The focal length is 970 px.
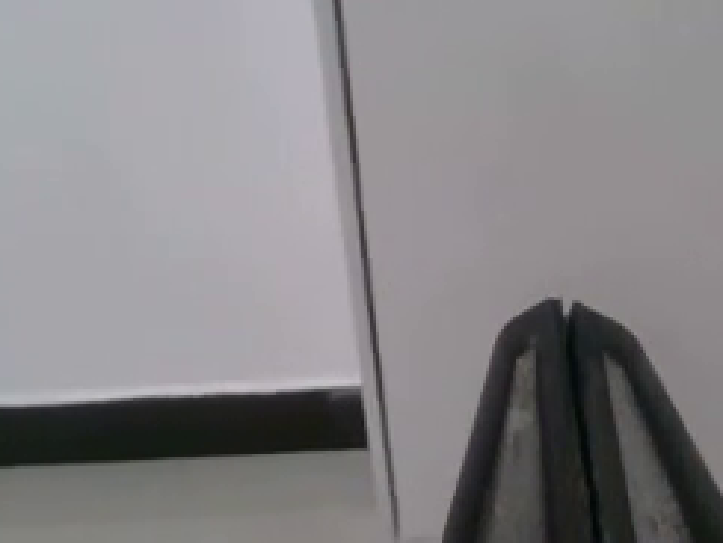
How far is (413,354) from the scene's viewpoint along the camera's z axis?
51.6cm

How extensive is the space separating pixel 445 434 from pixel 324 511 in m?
0.278

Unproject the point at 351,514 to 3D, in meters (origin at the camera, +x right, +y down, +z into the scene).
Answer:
(-0.009, 0.200, 0.787)

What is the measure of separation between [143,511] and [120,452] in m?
0.063

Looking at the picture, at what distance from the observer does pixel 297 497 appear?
0.802 m

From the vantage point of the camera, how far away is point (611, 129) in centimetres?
45.0

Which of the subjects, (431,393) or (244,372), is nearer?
(431,393)

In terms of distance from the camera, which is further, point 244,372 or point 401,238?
point 244,372

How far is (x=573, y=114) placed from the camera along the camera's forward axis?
447mm

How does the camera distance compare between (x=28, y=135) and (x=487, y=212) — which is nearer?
(x=487, y=212)

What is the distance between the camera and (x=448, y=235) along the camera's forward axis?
48.0 centimetres

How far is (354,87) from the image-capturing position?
44.3 centimetres

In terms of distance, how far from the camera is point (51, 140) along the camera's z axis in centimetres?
73.5

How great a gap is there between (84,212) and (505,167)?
0.404 metres

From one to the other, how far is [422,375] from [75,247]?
0.360 meters

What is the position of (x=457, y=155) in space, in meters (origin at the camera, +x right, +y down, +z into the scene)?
(0.046, -0.053, 0.458)

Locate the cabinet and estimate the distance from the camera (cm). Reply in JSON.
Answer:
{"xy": [579, 158], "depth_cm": 45.8}

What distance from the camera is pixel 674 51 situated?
0.431 meters
